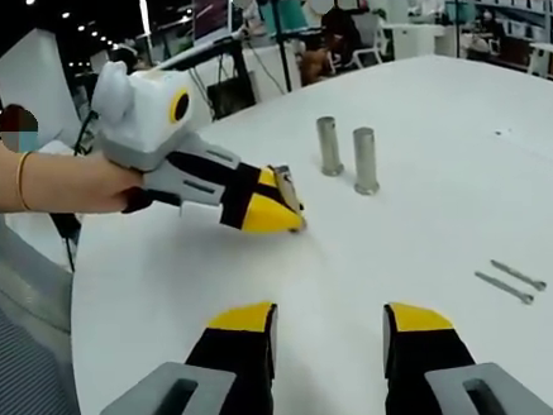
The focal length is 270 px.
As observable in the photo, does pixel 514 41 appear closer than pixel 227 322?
No

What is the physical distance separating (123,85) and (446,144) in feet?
1.169

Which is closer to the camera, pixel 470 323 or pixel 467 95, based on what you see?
pixel 470 323

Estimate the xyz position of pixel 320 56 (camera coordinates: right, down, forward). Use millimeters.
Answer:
(343, -1280, 1990)

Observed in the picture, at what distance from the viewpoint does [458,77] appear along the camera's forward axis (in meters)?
0.511

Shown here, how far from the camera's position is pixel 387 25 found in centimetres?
271.3

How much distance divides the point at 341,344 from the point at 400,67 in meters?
0.787

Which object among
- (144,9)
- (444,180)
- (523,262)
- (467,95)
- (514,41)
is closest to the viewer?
(523,262)

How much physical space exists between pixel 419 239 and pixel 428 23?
4727mm

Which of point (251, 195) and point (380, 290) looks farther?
point (251, 195)

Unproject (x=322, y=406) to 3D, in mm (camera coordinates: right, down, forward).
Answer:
(21, 116, 122)

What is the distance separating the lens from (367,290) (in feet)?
0.576

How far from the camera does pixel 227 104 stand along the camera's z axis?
214.5cm

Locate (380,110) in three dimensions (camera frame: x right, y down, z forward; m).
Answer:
(0.177, -0.167, 0.416)

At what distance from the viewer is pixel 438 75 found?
0.545 m

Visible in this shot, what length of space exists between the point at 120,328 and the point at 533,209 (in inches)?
15.82

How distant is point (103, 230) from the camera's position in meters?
0.331

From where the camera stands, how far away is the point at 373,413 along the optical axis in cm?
11.0

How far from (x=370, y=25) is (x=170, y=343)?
282.9 cm

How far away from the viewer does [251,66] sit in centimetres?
189.7

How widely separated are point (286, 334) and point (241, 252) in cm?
9.3

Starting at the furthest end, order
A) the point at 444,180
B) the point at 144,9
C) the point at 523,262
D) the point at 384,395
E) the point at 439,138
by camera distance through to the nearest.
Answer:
the point at 144,9 → the point at 439,138 → the point at 444,180 → the point at 523,262 → the point at 384,395

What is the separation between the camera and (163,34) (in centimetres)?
391.1
